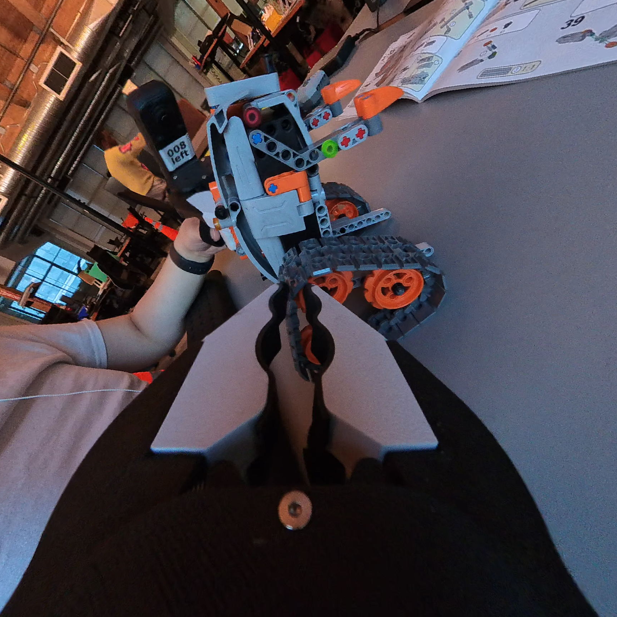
Can you see whether pixel 95,460 or pixel 124,380 is farther from the camera? Use a full sentence.
Answer: Seen from the camera, of pixel 95,460 and pixel 124,380 the further one is pixel 124,380.
Say whether pixel 158,344 is located less than 20 cm from the camera that shot this. (Y/N)
Answer: N
Looking at this photo, is pixel 390,201 or pixel 68,397 farther from where the picture was taken? Use a full sentence.
Answer: Looking at pixel 390,201 and pixel 68,397, the one further back is pixel 68,397.
does pixel 394,158 exceed 73 cm in distance from the camera
(Y/N)
Answer: N
Please determine how far apart pixel 124,380 and pixel 390,201 are. Use a full sentence.
Answer: Pixel 124,380 and pixel 390,201 are 39.0 cm apart.
How long would a straight line from pixel 158,344 to pixel 68,397 be? Use a full sentence.
Answer: The real-world distance between pixel 158,344 and pixel 68,397 is approximately 18.5 cm.
What distance separates pixel 0,516 from the camera? Use a full sentence.
Answer: Looking through the camera, pixel 0,516 is about 21.3 cm away.
Pixel 0,516 is how far from pixel 95,460? Use a full sentence.
Answer: The estimated distance from pixel 0,516 to pixel 95,460 is 27.7 cm.
